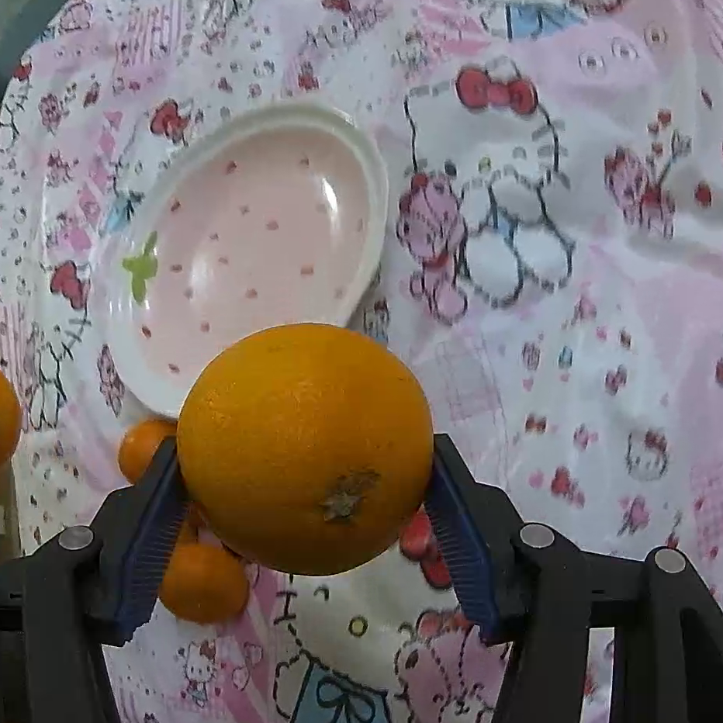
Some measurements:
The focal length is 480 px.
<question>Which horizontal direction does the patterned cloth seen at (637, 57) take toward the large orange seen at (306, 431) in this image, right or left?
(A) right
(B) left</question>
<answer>(B) left</answer>
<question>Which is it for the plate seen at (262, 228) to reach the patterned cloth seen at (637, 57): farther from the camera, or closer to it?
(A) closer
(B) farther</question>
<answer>(A) closer</answer>
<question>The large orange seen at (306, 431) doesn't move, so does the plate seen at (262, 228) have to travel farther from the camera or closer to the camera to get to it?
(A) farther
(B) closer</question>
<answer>(B) closer</answer>
